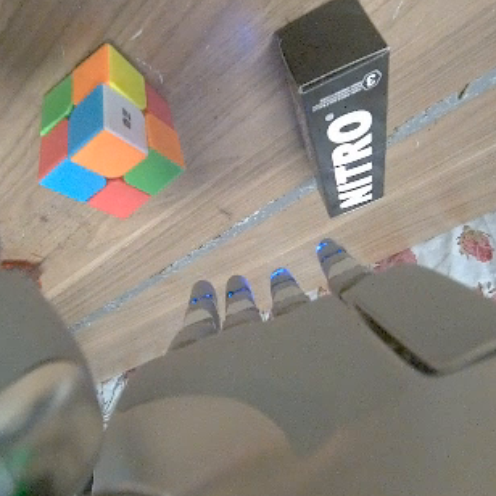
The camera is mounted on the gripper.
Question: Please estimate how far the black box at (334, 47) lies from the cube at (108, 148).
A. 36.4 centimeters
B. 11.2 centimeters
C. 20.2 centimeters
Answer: B

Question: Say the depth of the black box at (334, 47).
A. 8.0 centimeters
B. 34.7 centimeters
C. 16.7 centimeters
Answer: C

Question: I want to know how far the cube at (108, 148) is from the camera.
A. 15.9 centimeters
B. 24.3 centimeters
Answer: A

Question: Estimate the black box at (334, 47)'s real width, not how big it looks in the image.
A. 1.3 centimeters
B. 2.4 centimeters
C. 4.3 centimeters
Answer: C

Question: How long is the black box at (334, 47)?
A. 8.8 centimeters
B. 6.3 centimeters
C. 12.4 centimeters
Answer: C

